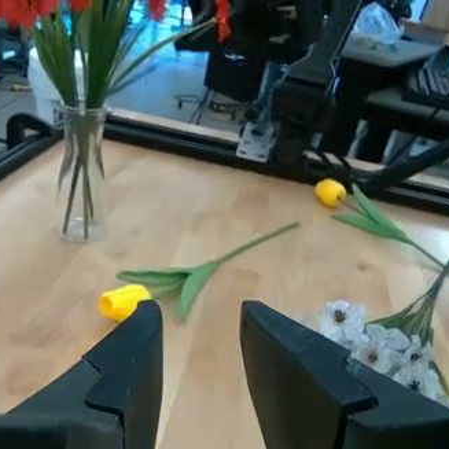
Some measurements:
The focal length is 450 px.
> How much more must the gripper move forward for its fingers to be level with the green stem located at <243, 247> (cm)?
40.2 centimetres.
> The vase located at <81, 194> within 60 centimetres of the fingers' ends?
Yes.
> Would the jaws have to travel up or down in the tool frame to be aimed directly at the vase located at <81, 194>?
Down.
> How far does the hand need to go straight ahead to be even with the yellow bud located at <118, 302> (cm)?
23.6 centimetres.
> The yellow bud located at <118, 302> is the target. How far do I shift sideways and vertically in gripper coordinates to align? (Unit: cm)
Left: 4.8 centimetres, down: 11.0 centimetres.
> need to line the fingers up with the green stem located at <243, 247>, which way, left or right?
Right.
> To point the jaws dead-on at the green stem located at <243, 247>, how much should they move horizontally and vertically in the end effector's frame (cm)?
Right: 8.4 centimetres, down: 12.0 centimetres.
